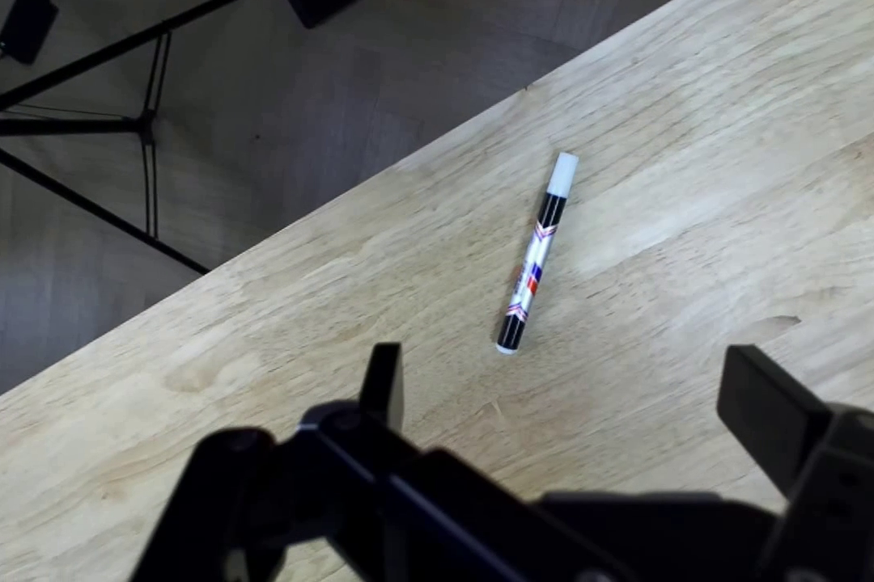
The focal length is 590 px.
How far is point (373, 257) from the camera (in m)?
0.43
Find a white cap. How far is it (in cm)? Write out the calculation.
Pixel: (560, 183)
Opposite edges: (557, 196), (568, 154)
Size in pixels = sqrt((568 - 557)^2 + (196 - 154)^2) = 43 px
Physical size: about 2.8 cm
Depth = focal length * physical size / size in pixels = 590 * 2.8 / 43 = 38.4 cm
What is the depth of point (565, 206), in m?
0.41
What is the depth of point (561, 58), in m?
1.03
